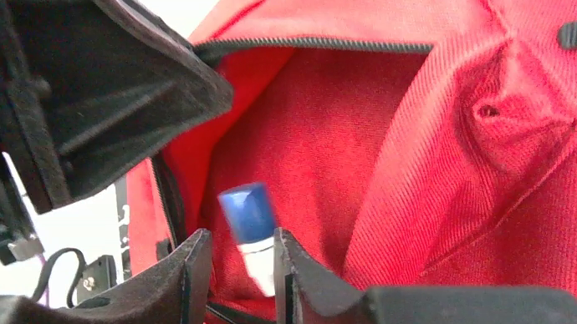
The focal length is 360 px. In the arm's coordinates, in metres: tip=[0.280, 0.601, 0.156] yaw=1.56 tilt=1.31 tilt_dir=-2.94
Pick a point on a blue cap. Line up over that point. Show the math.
Blue cap: at (248, 220)
Spot straight below the gripper: (240, 236)
Error right in the picture ≈ 0.000 m
Error up in the picture ≈ 0.009 m
Picture right, in the arm's axes = (cos(yaw), sin(yaw)) = (cos(1.56), sin(1.56)) = (0.011, 1.000)
Picture up, in the arm's axes = (-sin(yaw), cos(yaw)) = (-1.000, 0.011)
Move = error right * picture right + error up * picture up = 0.000 * (0.011, 1.000) + 0.009 * (-1.000, 0.011) = (-0.009, 0.000) m
Target = tip + move = (0.280, 0.601) + (-0.009, 0.000) = (0.271, 0.601) m
Length of the move = sqrt((-0.009)^2 + 0.000^2) = 0.009 m
Lined up before the move (within 0.02 m)? 0.009 < 0.02, so yes
